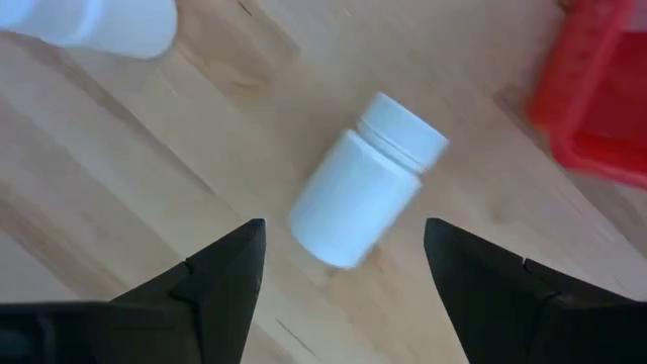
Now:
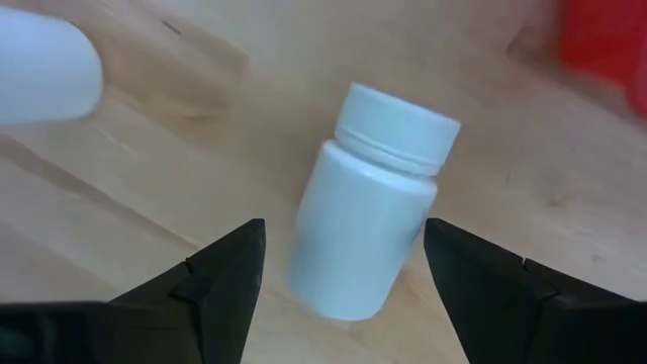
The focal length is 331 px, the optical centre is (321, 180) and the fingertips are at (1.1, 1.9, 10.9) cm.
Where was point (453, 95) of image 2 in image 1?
[447, 119]
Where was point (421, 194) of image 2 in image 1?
[410, 185]
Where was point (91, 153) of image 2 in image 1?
[147, 92]
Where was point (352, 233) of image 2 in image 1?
[354, 202]
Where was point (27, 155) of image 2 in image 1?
[86, 78]
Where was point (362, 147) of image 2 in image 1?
[378, 140]
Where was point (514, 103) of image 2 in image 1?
[489, 137]
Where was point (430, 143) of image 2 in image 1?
[425, 149]
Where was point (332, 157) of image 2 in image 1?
[353, 142]
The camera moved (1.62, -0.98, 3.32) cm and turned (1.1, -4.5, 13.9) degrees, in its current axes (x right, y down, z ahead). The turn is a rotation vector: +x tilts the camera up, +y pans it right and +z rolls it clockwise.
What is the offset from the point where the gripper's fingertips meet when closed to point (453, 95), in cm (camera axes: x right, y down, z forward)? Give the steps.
Same point in image 1: (447, 119)
Lens distortion: small
Corrected for the turn = (447, 119) rotated by (-1.1, 4.5, -13.9) degrees = (458, 91)
Disparity in x = 458 - 453 = 5 px, too small to triangulate
Depth by eye ~ 11.7 cm
Right of the camera = (x - centre x) * depth / focal length = (453 - 321) * 11.7 / 331 = 4.7 cm
Down from the camera = (y - centre y) * depth / focal length = (95 - 180) * 11.7 / 331 = -3.0 cm
Offset = (right, down, depth) - fingertips = (4.7, -3.0, 11.7) - (1.1, 1.9, 10.9) = (3.6, -4.9, 0.8) cm
Is that point where the fingertips would close? no
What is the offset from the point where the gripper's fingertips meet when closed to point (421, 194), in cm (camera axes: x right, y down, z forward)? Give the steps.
Same point in image 1: (410, 185)
Lens distortion: small
Corrected for the turn = (410, 185) rotated by (-1.1, 4.5, -13.9) degrees = (438, 166)
Disparity in y = 166 - 194 = -28 px
Pixels from centre = 166 - 180 = -14 px
Depth = (focal length * move down - pixels from centre * move ahead) / disparity = (331 * (-0.98) - (-14) * 3.32) / (-28) = (-324.38 - (-46.48)) / (-28) = -277.9 / (-28) = 9.9 cm
Right of the camera = (x - centre x) * depth / focal length = (421 - 321) * 9.9 / 331 = 3.0 cm
Down from the camera = (y - centre y) * depth / focal length = (194 - 180) * 9.9 / 331 = 0.4 cm
Offset = (right, down, depth) - fingertips = (3.0, 0.4, 9.9) - (1.1, 1.9, 10.9) = (1.9, -1.5, -1.0) cm
Is that point where the fingertips would close? maybe
